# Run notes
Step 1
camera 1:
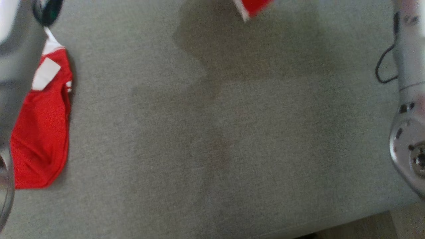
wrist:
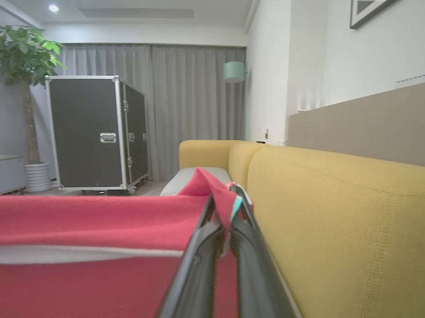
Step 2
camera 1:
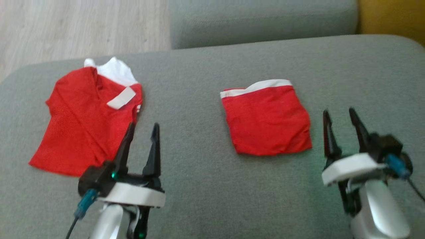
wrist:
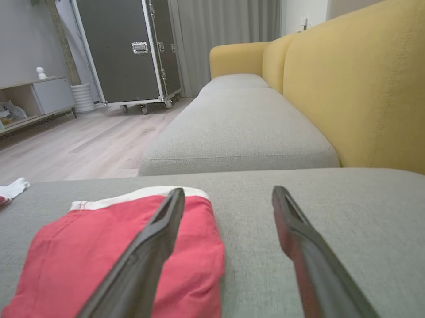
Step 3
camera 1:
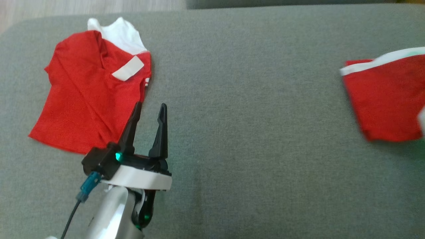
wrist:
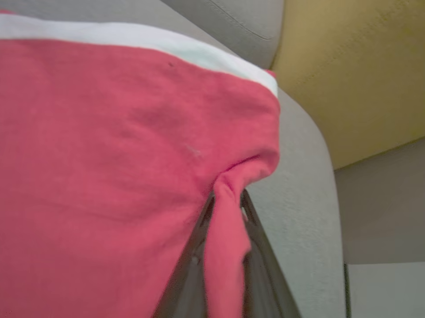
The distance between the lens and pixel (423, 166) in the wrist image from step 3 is 0.4 meters.
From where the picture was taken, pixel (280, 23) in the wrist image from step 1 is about 1.8 meters away.
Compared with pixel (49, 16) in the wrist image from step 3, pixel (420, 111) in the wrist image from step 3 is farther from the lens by 0.2 meters.
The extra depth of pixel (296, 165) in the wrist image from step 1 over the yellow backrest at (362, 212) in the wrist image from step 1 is 0.4 meters.
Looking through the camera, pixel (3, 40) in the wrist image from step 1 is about 2.5 meters away.
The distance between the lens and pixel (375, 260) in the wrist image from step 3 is 0.5 meters.
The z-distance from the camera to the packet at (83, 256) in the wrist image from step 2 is 0.2 meters.
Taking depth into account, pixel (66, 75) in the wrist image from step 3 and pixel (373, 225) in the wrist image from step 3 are 0.6 meters apart.
